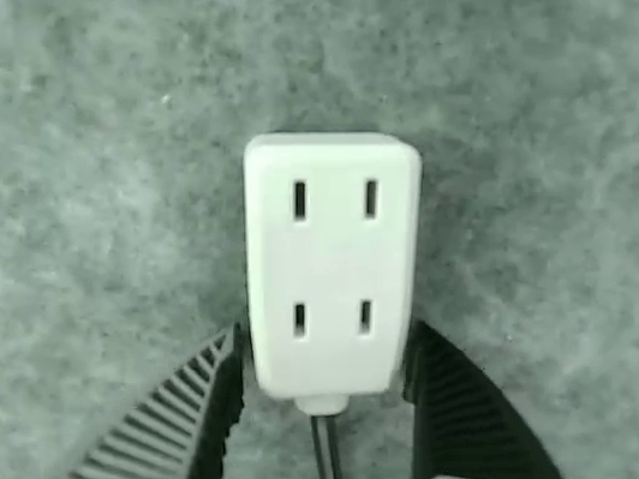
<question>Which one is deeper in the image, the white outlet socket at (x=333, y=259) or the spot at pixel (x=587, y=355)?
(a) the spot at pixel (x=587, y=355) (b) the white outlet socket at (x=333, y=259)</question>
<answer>(a) the spot at pixel (x=587, y=355)</answer>
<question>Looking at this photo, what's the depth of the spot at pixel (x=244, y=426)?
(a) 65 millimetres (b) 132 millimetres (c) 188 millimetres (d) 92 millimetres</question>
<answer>(b) 132 millimetres</answer>
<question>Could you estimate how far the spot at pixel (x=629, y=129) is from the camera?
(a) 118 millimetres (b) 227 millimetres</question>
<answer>(a) 118 millimetres</answer>
